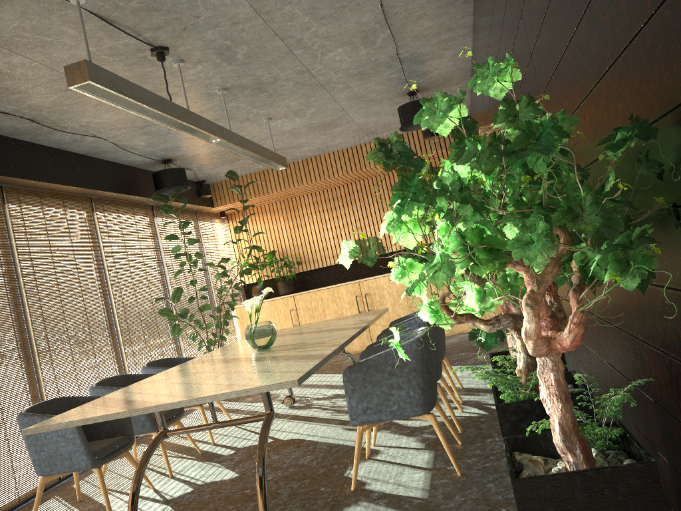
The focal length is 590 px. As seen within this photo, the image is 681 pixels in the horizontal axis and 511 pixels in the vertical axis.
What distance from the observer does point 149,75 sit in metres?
5.14

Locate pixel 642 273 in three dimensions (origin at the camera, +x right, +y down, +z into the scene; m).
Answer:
(0.69, 0.04, 1.34)

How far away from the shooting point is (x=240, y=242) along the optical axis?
1158 centimetres

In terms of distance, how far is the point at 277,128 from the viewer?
25.4 feet

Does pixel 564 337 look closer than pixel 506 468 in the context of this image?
Yes

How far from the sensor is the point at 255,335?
526 cm

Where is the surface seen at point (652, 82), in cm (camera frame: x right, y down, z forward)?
(76, -42, 143)

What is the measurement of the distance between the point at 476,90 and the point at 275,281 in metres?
10.2

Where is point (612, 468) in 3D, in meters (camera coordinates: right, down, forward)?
(0.63, 0.49, 1.35)

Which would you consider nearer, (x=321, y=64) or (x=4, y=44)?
(x=4, y=44)

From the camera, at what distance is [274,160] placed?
6.90 m

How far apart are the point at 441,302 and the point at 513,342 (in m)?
0.85

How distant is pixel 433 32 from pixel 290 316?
624cm

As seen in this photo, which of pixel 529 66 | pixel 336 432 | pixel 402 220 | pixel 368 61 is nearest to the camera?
pixel 402 220

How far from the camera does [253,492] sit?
173 inches

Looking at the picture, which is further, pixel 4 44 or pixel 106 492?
pixel 106 492

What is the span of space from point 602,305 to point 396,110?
6.00m

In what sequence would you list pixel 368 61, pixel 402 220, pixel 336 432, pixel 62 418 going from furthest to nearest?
pixel 368 61 → pixel 336 432 → pixel 62 418 → pixel 402 220

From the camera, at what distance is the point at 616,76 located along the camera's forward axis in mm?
1702

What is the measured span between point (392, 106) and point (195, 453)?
195 inches

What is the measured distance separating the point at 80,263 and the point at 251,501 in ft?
13.1

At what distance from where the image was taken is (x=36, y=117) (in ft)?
18.2

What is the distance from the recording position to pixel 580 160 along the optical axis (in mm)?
2385
